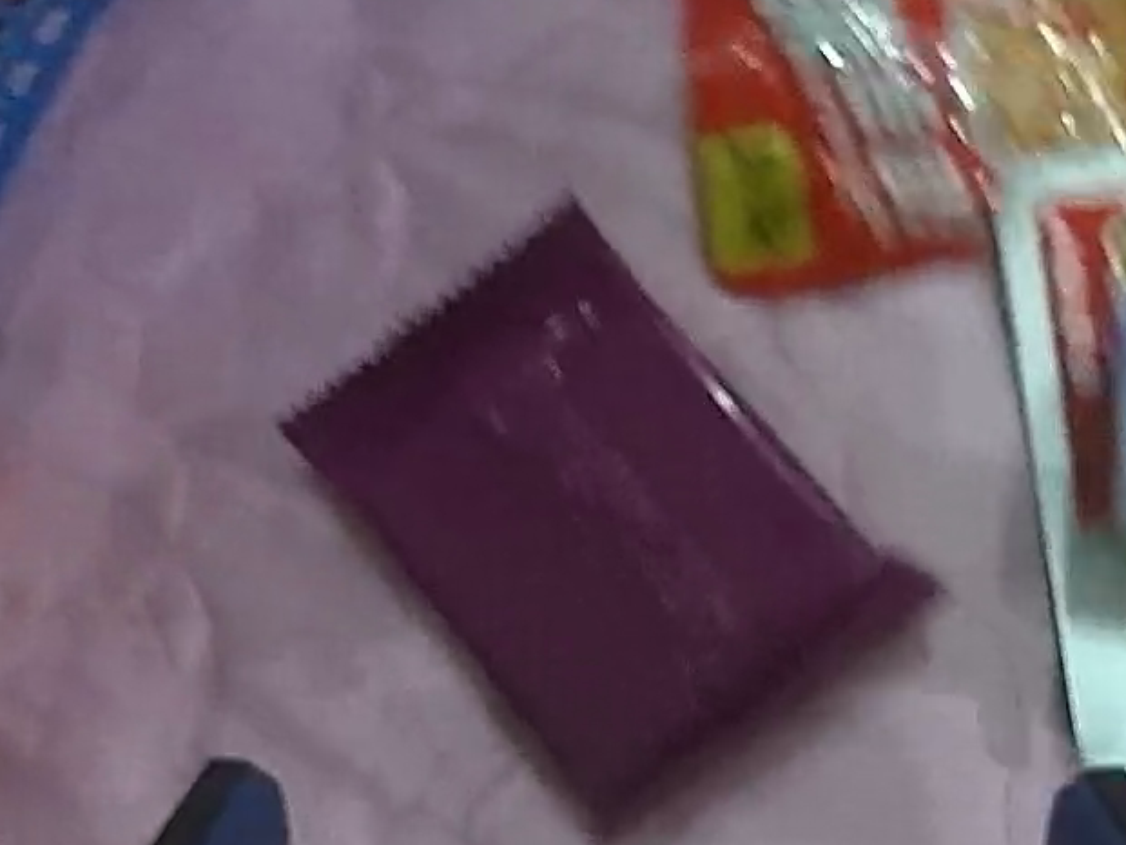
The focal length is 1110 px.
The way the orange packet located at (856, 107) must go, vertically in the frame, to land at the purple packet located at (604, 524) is down.
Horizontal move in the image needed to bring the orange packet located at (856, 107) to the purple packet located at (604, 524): left.
